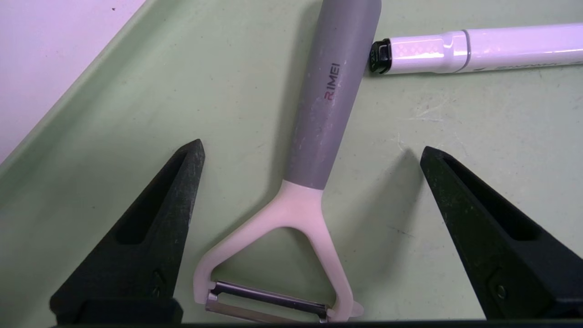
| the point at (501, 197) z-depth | 8.7cm |
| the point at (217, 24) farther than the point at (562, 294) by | 6.7cm |
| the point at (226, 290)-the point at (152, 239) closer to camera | the point at (152, 239) |
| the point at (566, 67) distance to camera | 13.5cm |
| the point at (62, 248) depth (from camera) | 12.3cm |
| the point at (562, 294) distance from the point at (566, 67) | 12.6cm |
